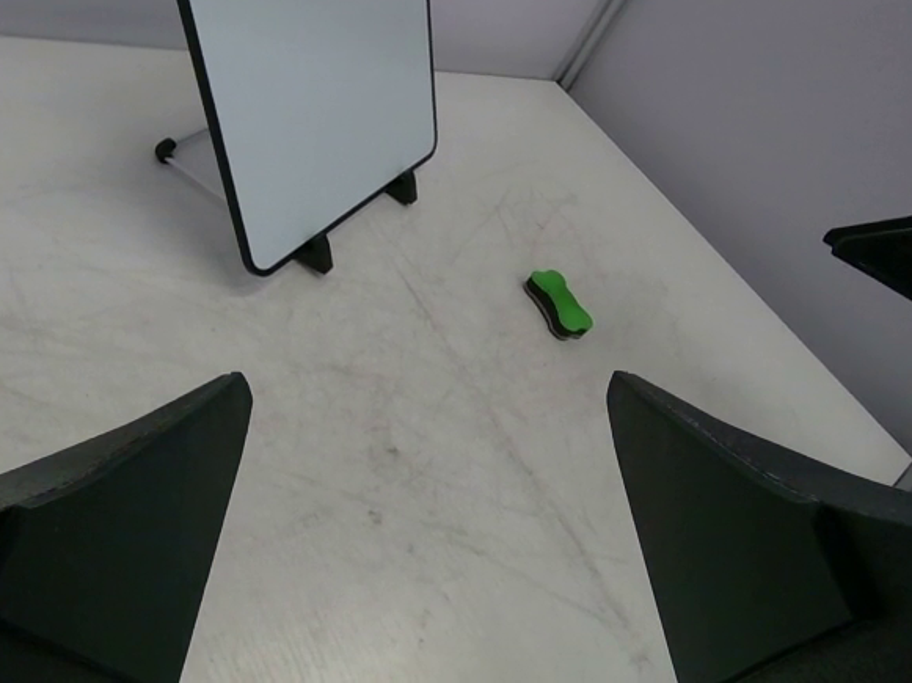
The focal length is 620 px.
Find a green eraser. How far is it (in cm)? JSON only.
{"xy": [567, 317], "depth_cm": 56.4}
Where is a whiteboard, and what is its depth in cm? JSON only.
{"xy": [306, 24], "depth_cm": 42.6}
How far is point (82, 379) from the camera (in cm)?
36.1
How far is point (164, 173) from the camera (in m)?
0.49
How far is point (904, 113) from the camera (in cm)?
70.2
